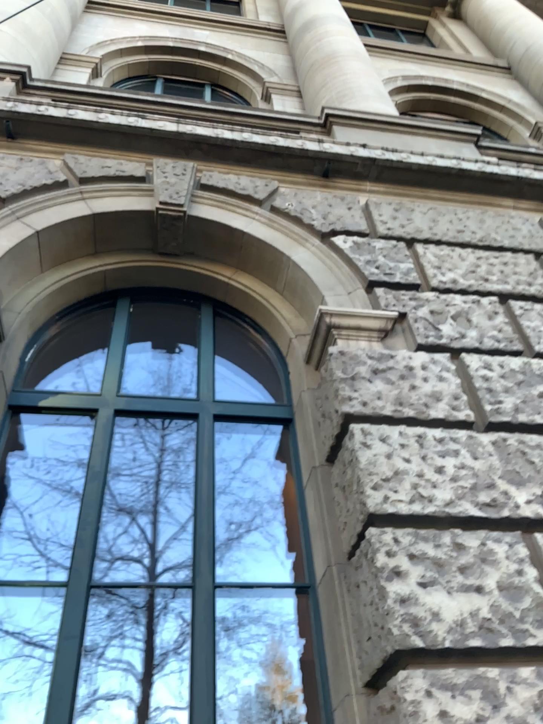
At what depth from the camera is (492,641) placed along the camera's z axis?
2055 mm

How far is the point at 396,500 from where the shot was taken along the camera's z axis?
2416 mm

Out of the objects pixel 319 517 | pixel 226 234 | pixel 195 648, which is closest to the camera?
pixel 195 648

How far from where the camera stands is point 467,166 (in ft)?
14.7

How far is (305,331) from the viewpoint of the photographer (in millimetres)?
3596

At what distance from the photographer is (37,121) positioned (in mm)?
4004

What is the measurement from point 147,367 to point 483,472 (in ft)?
9.71

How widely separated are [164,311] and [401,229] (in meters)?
1.72

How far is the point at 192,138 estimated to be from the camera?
4.18 metres

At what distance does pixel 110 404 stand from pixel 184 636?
1.28 meters

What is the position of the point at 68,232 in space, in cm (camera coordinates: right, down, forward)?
(-120, -73, 360)

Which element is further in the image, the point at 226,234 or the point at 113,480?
the point at 226,234

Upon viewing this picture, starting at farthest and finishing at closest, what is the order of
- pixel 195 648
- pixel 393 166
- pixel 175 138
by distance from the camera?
pixel 393 166
pixel 175 138
pixel 195 648

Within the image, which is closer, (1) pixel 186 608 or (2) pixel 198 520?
(1) pixel 186 608

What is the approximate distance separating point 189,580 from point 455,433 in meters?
1.36

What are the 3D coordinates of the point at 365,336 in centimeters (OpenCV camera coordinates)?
(50, -10, 320)

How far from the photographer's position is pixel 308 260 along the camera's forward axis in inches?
142

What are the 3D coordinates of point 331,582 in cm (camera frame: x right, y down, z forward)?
(26, 98, 262)

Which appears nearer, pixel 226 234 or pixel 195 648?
pixel 195 648

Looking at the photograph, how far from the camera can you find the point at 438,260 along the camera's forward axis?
3.75 meters

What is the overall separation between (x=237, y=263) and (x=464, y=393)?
5.60 feet

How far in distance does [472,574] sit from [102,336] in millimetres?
2794

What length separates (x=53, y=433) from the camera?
14.9ft
